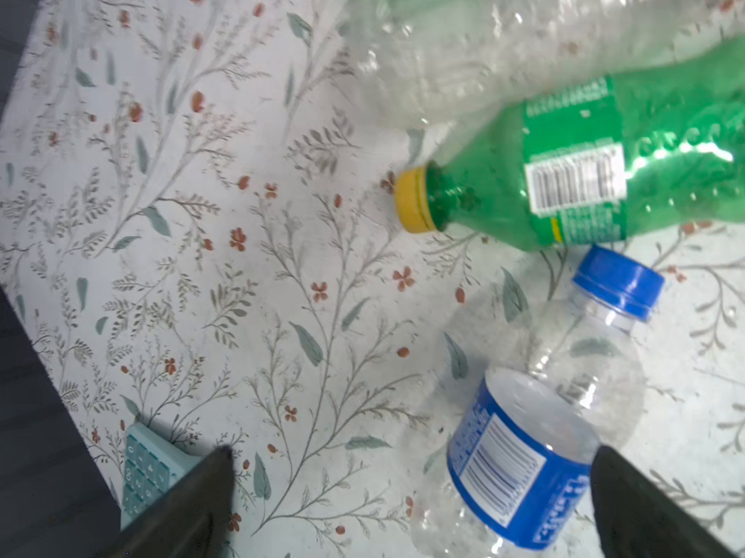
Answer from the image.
### Relative move from jaws to the green bottle at column 713, row 137? Round it.
right: 4 in; up: 3 in; forward: 2 in

